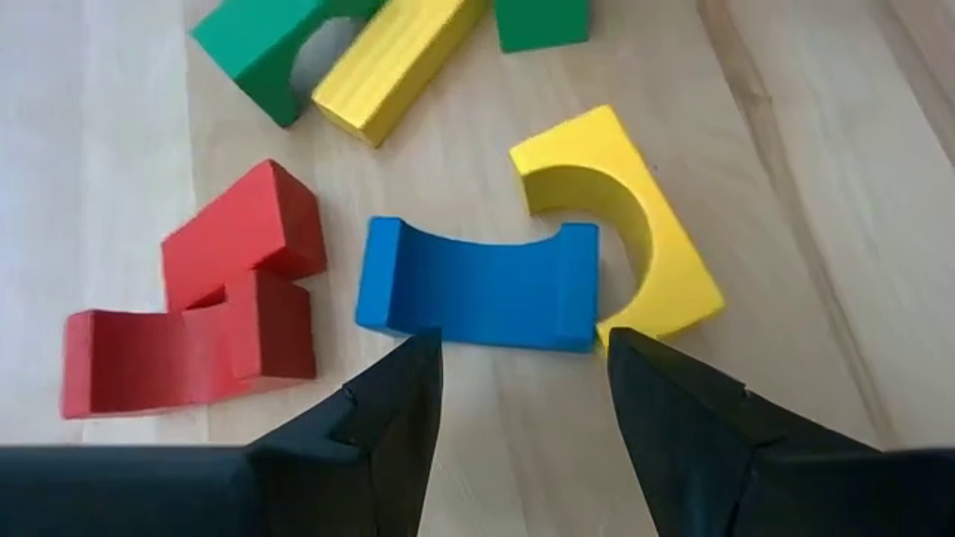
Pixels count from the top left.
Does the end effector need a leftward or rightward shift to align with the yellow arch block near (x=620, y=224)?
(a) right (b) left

(a) right

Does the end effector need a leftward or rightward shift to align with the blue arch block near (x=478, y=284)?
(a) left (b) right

(a) left

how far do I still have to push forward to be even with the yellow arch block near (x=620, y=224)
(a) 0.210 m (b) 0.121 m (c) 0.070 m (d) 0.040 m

(d) 0.040 m

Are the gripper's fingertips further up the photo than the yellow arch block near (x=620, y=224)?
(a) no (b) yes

(a) no

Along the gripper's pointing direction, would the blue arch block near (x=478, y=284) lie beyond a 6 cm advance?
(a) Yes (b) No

(b) No

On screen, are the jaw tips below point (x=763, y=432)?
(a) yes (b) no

(b) no

